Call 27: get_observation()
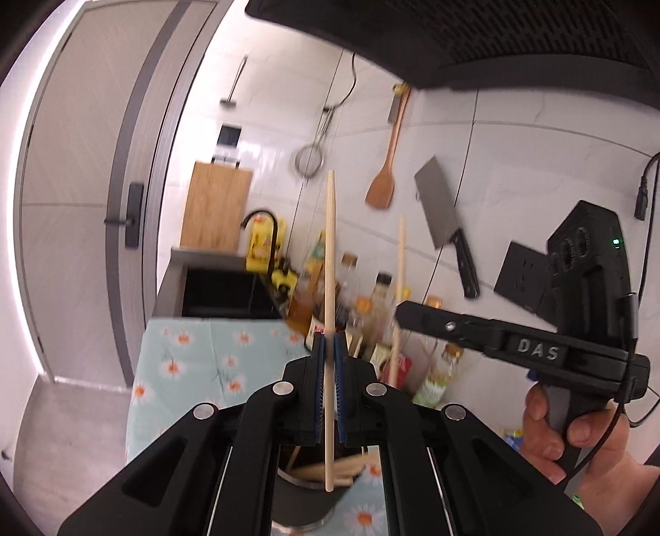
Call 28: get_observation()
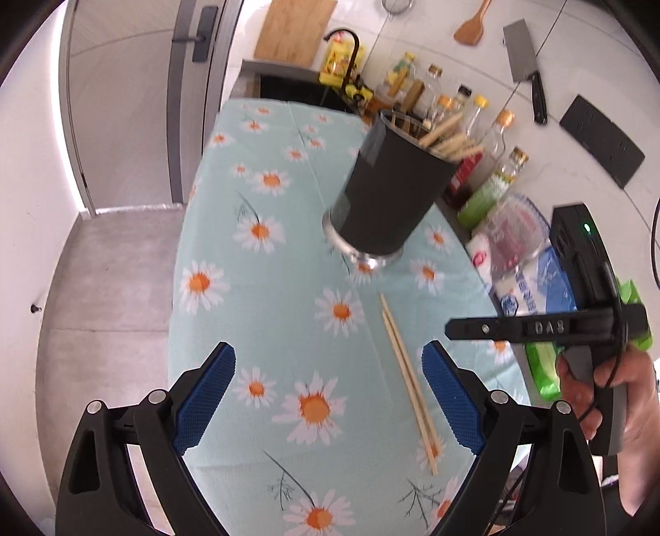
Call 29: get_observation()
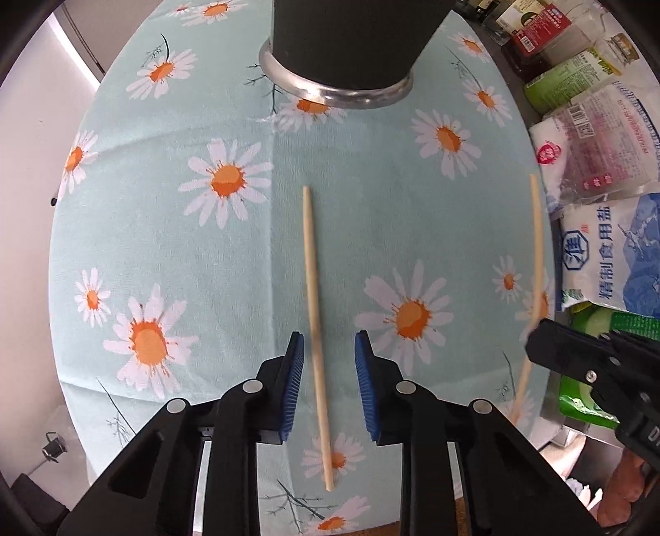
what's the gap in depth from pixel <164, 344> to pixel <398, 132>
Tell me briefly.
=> Around 0.030 m, I think.
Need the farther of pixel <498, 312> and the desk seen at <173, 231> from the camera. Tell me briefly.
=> Looks like pixel <498, 312>.
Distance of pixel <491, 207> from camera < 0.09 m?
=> No
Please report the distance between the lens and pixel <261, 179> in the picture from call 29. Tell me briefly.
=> Depth: 0.131 m.
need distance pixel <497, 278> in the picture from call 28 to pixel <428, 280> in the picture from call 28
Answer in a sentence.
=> It's about 0.143 m.
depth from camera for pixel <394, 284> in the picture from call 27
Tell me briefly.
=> Somewhere near 0.561 m.
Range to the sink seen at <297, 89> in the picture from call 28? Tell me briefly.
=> About 0.850 m from the camera.
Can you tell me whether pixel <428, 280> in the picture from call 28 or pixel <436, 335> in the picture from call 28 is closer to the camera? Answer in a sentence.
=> The nearer one is pixel <436, 335> in the picture from call 28.
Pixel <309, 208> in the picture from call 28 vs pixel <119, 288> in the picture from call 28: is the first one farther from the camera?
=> No
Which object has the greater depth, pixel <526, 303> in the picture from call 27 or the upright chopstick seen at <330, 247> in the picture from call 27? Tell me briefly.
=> Pixel <526, 303> in the picture from call 27.
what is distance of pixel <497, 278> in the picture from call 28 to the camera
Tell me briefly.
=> Estimated at 0.361 m.
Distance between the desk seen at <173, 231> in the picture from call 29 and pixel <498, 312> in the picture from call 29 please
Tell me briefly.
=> Estimated: 0.222 m.
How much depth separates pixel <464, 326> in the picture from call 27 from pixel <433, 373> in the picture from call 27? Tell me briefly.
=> 0.262 m, approximately.
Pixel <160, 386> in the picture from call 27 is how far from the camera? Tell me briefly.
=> Roughly 0.359 m from the viewpoint.
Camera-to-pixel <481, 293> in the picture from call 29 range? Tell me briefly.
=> Approximately 0.155 m.
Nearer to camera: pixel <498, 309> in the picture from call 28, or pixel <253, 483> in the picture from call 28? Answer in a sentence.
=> Pixel <253, 483> in the picture from call 28 is in front.
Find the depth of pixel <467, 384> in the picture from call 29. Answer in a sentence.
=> It's roughly 0.151 m from the lens.
